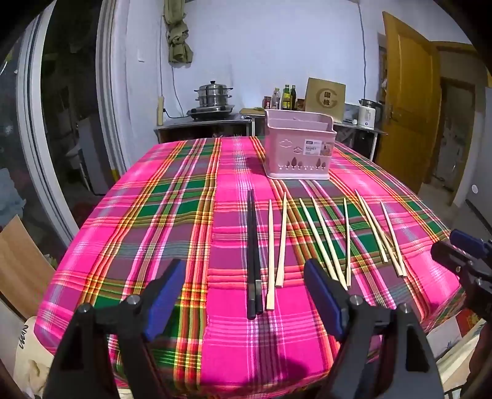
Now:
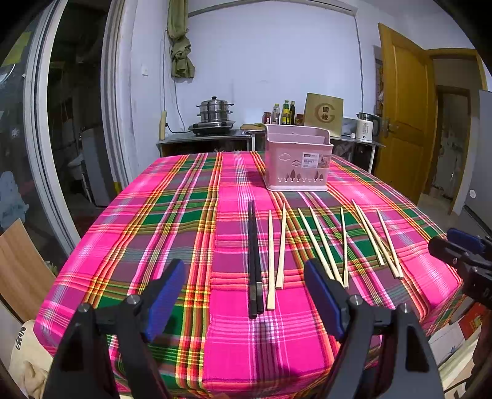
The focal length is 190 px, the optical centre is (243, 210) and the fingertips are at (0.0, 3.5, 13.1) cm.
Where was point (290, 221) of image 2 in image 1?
[291, 212]
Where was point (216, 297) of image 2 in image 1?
[213, 296]
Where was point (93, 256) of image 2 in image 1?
[89, 252]
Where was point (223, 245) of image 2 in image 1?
[220, 238]
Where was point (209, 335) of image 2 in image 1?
[207, 337]
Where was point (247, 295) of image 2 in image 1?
[246, 294]
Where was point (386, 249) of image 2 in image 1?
[390, 244]
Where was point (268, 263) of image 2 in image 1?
[268, 258]
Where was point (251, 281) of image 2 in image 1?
[250, 279]
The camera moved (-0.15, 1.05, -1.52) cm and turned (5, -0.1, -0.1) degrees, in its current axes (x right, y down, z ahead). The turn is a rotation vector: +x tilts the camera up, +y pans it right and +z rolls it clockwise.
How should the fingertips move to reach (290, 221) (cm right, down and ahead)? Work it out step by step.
In image 1: (291, 212)
Lens distortion: small
Corrected for the turn = (291, 212) rotated by (-5, 0.1, 0.1) degrees = (292, 229)
Shift in y = 229 - 221 = 8 px, too small to triangulate
Depth by eye ≈ 30.7 cm
Right of the camera ≈ 7.7 cm
Down from the camera ≈ 1.9 cm
From the fingertips = (right, down, depth) - fingertips = (7.7, 1.9, 30.7) - (0.0, 3.5, 13.1) = (7.7, -1.6, 17.6) cm
Between the fingers? no
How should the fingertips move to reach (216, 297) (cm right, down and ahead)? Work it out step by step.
In image 1: (213, 296)
Lens distortion: small
Corrected for the turn = (213, 296) rotated by (-5, 0.1, 0.1) degrees = (212, 317)
Shift in y = 317 - 297 = 20 px
Pixels from centre = 317 - 210 = 107 px
Depth = (focal length · move down - pixels from centre · move ahead) / shift = (190 · 1.05 - 107 · (-1.52)) / 20 = (199.5 - (-162.64)) / 20 = 362.14 / 20 = 18.1 cm
Right of the camera ≈ -2.9 cm
Down from the camera ≈ 9.0 cm
From the fingertips = (right, down, depth) - fingertips = (-2.9, 9.0, 18.1) - (0.0, 3.5, 13.1) = (-2.9, 5.5, 5.0) cm
Between the fingers? no
